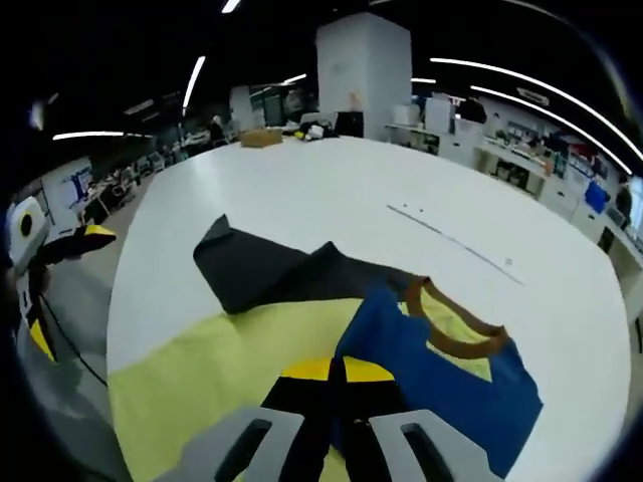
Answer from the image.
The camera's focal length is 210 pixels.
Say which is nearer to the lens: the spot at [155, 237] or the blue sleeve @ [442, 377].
The blue sleeve @ [442, 377]
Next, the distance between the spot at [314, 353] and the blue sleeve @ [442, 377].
11.8 cm
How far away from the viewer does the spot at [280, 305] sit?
22.8 cm
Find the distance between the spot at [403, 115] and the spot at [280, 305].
264.5 cm
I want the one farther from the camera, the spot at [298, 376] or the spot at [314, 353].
The spot at [314, 353]
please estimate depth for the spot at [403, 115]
201.8 cm
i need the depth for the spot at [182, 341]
18.3 cm
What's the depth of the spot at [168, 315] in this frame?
21.4 cm
